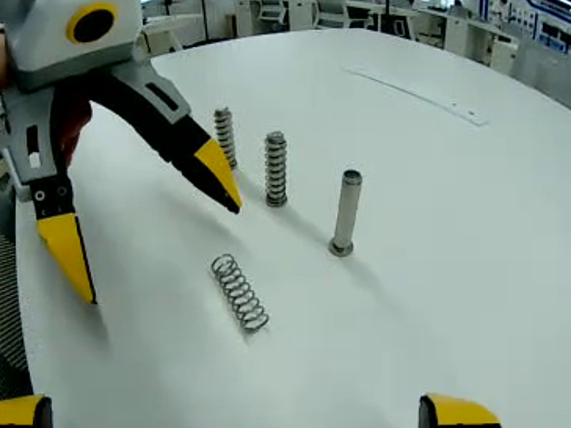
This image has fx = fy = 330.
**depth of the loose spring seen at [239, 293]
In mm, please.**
Looks like 186 millimeters.

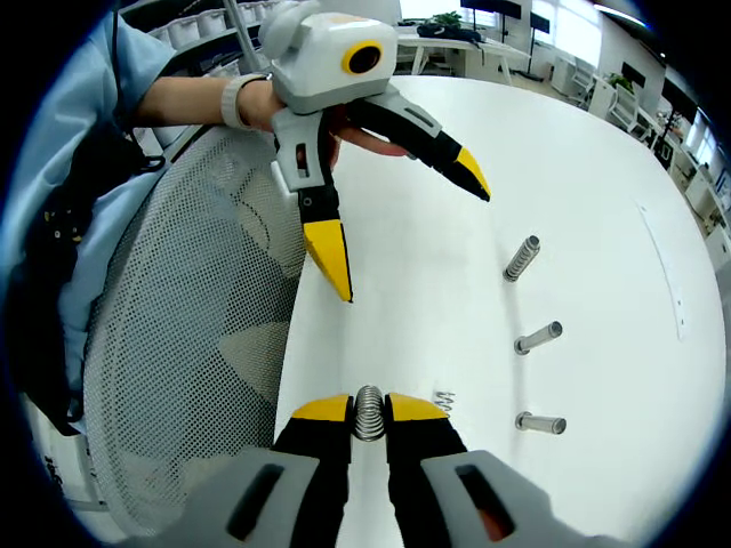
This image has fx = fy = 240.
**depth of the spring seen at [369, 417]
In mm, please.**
Looks like 98 millimeters.

